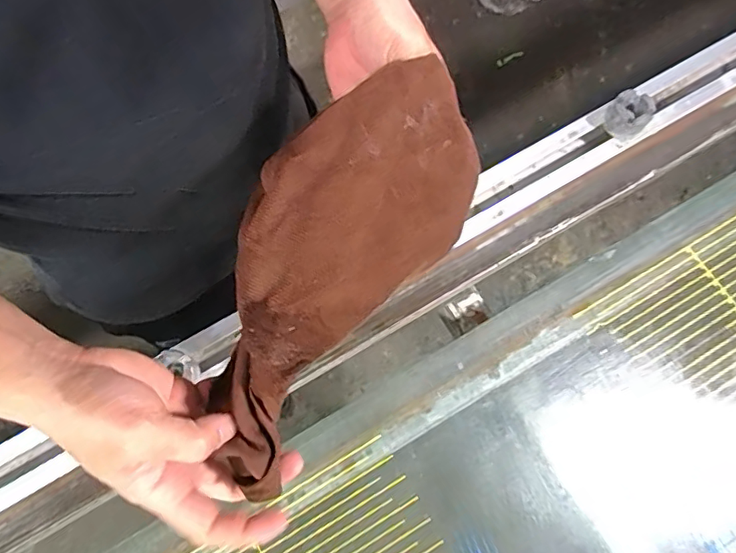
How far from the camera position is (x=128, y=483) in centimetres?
29.1

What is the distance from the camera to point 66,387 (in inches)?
11.41

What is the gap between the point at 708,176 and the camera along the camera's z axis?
5.287 ft

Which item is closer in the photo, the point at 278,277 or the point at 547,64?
the point at 278,277

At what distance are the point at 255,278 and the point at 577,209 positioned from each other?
0.39 metres

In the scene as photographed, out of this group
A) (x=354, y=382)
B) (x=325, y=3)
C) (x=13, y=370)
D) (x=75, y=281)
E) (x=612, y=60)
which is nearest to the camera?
(x=13, y=370)

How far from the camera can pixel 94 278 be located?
0.44 meters

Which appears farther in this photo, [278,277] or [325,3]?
[325,3]

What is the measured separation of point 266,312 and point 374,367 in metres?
1.06

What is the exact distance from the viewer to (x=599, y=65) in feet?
5.46

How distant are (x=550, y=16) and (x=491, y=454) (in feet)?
5.46

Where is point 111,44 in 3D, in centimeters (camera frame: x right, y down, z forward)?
(-12.5, -11.3, 24.9)

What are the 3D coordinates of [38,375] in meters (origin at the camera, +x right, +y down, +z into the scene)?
(-0.188, 0.057, 0.289)

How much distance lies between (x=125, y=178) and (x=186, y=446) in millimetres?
175

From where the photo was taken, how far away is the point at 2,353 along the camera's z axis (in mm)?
290

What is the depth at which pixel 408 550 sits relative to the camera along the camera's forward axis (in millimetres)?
467

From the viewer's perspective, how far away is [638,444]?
1.672 ft

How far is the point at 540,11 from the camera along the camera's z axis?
69.85 inches

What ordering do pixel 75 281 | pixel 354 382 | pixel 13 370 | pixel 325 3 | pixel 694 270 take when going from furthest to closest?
1. pixel 354 382
2. pixel 694 270
3. pixel 75 281
4. pixel 325 3
5. pixel 13 370

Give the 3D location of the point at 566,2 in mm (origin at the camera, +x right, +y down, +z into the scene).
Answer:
(623, -866, 1752)

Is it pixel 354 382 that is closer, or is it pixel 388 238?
pixel 388 238

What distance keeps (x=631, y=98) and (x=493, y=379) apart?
1.017 ft

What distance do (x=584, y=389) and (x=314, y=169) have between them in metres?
0.35
